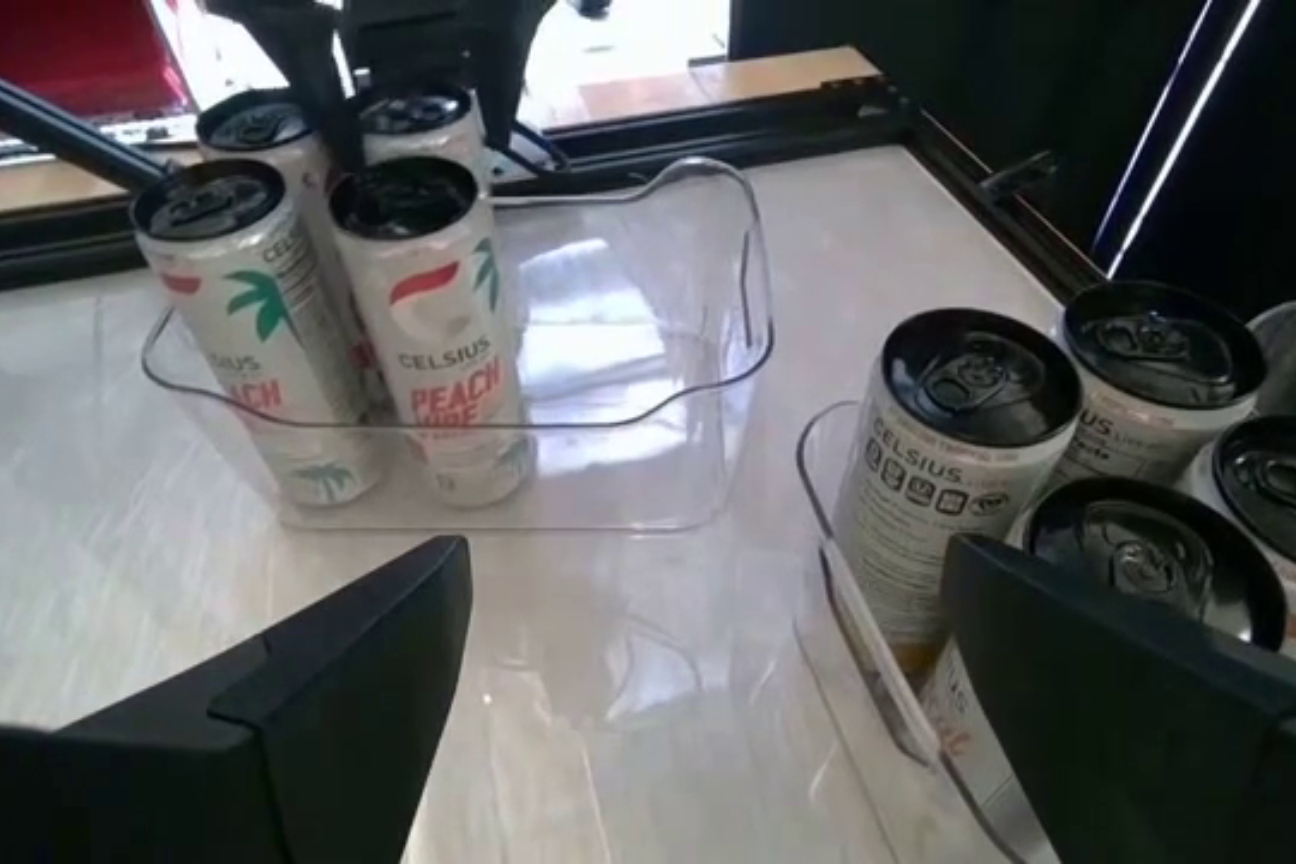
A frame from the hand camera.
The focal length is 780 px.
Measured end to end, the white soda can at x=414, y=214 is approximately 16.2cm.
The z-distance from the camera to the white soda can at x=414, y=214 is 27.9cm.
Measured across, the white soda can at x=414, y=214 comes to 5.2cm.
